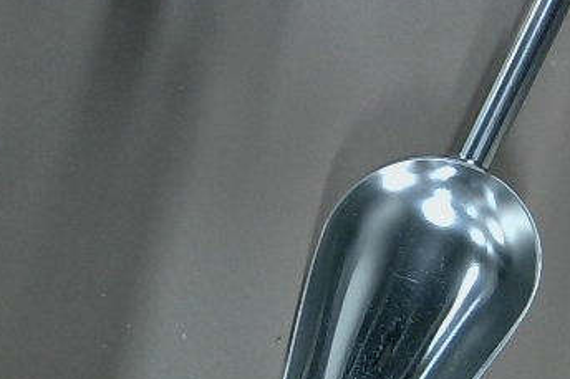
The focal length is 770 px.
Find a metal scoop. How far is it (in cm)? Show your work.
Pixel: (421, 277)
Edges: (396, 162), (539, 269)
Size in the image = √((539 − 396)² + (269 − 162)²) = 179 px
Physical size ≈ 7.8 cm
Depth = focal length × physical size ÷ size in the image = 770 × 7.8 ÷ 179 = 33.6 cm
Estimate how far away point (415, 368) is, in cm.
35.2
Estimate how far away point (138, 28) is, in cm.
36.8
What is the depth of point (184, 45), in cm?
36.9
